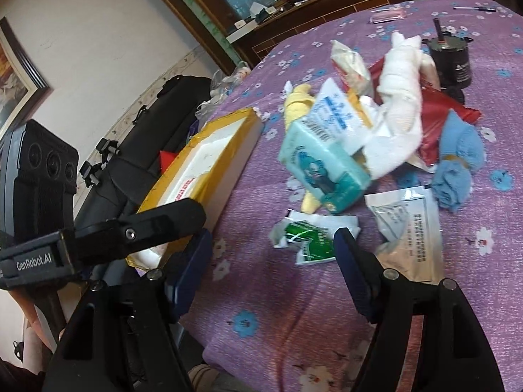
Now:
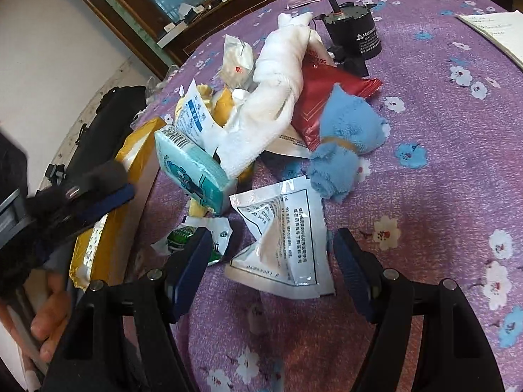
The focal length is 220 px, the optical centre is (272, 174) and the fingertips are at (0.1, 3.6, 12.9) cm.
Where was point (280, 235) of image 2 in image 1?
[405, 236]
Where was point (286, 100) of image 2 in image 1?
[415, 116]
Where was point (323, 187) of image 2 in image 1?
[450, 197]
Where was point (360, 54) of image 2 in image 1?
[456, 83]
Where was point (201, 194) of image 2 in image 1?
[330, 190]
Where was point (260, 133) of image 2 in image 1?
[409, 142]
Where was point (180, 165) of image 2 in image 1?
[318, 158]
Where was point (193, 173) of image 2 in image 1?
[333, 168]
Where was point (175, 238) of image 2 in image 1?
[295, 231]
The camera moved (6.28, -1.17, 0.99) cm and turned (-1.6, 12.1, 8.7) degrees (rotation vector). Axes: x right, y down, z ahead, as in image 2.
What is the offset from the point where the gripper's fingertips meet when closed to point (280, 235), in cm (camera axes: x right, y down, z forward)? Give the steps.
In image 1: (405, 236)
Lens distortion: too large to triangulate
Depth by eye ≈ 13.4 cm
Right of the camera = (x - centre x) × depth / focal length = (280 - 272) × 13.4 / 220 = 0.5 cm
Down from the camera = (y - centre y) × depth / focal length = (235 - 174) × 13.4 / 220 = 3.7 cm
Offset = (right, down, depth) - fingertips = (0.5, 3.7, 13.4) - (0.1, 3.6, 12.9) = (0.4, 0.1, 0.5) cm
Would the fingertips close on that exact spot? yes
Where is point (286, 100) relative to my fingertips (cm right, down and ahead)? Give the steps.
In image 1: (415, 116)
Lens distortion: too large to triangulate
Depth by eye ≈ 15.0 cm
Right of the camera ≈ 1.0 cm
Down from the camera ≈ -5.2 cm
Offset = (right, down, depth) - fingertips = (1.0, -5.2, 15.0) - (0.1, 3.6, 12.9) = (0.9, -8.8, 2.1) cm
Would the fingertips close on that exact spot? no
